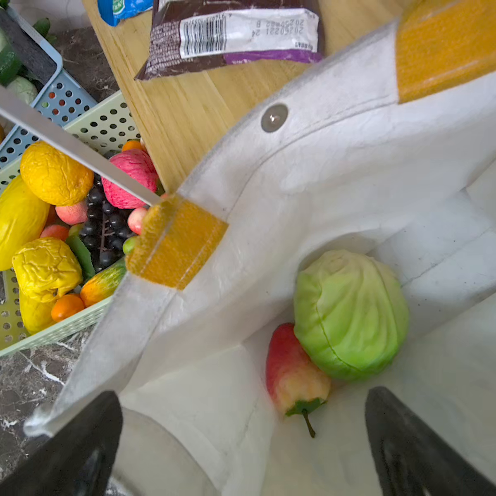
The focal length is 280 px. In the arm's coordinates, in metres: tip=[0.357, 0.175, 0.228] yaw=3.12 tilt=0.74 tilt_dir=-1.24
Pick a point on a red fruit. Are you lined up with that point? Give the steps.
Red fruit: pixel (298, 385)
Spot straight below the gripper: (296, 345)
Error right in the image ≈ 0.002 m
Error up in the image ≈ -0.029 m
Image right, in the arm's axes = (cos(yaw), sin(yaw)) = (cos(3.12), sin(3.12)) = (-1.000, 0.022)
Image up, in the arm's axes = (-sin(yaw), cos(yaw)) = (-0.022, -1.000)
Move = error right × image right + error up × image up = 0.002 × (-1.000, 0.022) + (-0.029) × (-0.022, -1.000) = (-0.001, 0.029) m
Goal = tip + move = (0.357, 0.175) + (-0.001, 0.029) = (0.356, 0.204) m
Length of the move = √((-0.001)² + 0.029²) = 0.029 m
Lined up (within 0.02 m)? 0.029 ≥ 0.02, so no
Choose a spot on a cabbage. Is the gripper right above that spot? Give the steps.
Cabbage: pixel (350, 305)
Spot straight below the gripper: (296, 345)
Error right in the image ≈ 0.045 m
Error up in the image ≈ 0.032 m
Image right, in the arm's axes = (cos(yaw), sin(yaw)) = (cos(3.12), sin(3.12)) = (-1.000, 0.022)
Image up, in the arm's axes = (-sin(yaw), cos(yaw)) = (-0.022, -1.000)
Move = error right × image right + error up × image up = 0.045 × (-1.000, 0.022) + 0.032 × (-0.022, -1.000) = (-0.046, -0.031) m
Goal = tip + move = (0.357, 0.175) + (-0.046, -0.031) = (0.311, 0.144) m
Length of the move = √((-0.046)² + (-0.031)²) = 0.055 m
Lined up (within 0.02 m)? 0.055 ≥ 0.02, so no
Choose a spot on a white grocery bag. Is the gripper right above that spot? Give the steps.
White grocery bag: pixel (430, 114)
Spot straight below the gripper: (296, 345)
Error right in the image ≈ 0.083 m
Error up in the image ≈ 0.114 m
Image right, in the arm's axes = (cos(yaw), sin(yaw)) = (cos(3.12), sin(3.12)) = (-1.000, 0.022)
Image up, in the arm's axes = (-sin(yaw), cos(yaw)) = (-0.022, -1.000)
Move = error right × image right + error up × image up = 0.083 × (-1.000, 0.022) + 0.114 × (-0.022, -1.000) = (-0.086, -0.112) m
Goal = tip + move = (0.357, 0.175) + (-0.086, -0.112) = (0.271, 0.063) m
Length of the move = √((-0.086)² + (-0.112)²) = 0.141 m
Lined up (within 0.02 m)? 0.141 ≥ 0.02, so no
